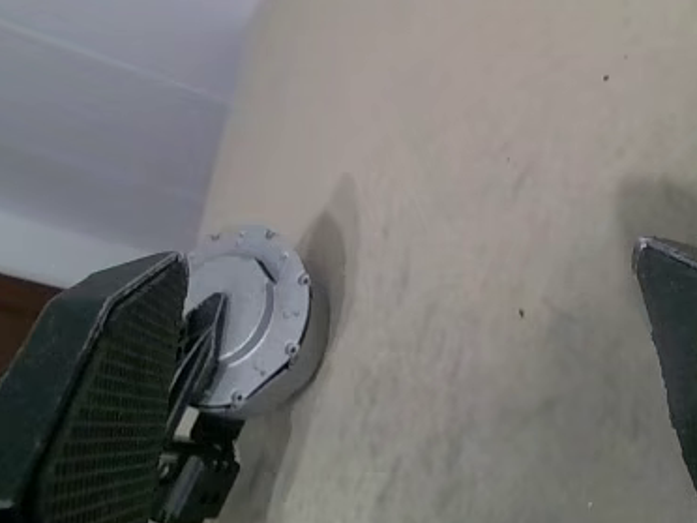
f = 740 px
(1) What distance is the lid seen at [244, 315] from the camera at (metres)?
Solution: ~0.329 m.
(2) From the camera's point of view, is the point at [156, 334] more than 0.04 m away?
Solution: Yes.
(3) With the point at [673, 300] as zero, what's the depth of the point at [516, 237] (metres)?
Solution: ~0.115 m.
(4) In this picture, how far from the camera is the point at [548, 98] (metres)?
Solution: ~0.212 m.
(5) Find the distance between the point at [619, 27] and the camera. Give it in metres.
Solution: ~0.189 m.
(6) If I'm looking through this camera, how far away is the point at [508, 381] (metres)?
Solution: ~0.193 m.
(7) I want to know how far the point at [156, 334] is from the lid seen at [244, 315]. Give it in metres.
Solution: ~0.240 m.
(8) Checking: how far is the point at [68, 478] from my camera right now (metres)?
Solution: ~0.064 m.
